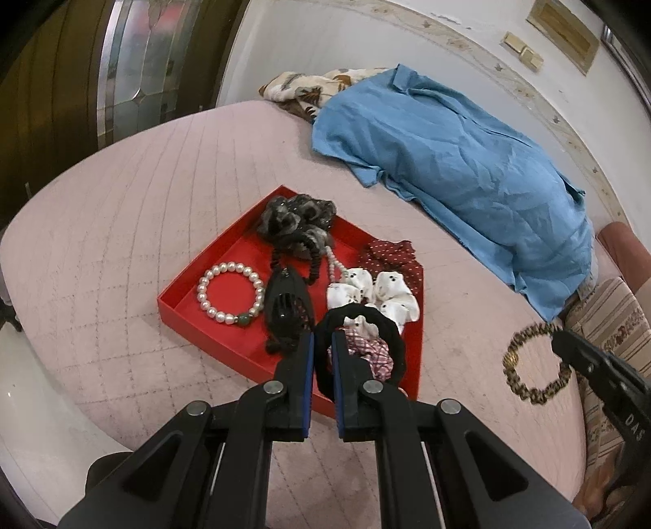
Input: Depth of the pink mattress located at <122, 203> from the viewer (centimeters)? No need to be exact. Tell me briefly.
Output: 24 centimeters.
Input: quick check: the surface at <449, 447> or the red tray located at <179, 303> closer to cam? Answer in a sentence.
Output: The surface at <449, 447> is in front.
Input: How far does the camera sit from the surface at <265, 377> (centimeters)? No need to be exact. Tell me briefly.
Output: Somewhere near 17 centimeters.
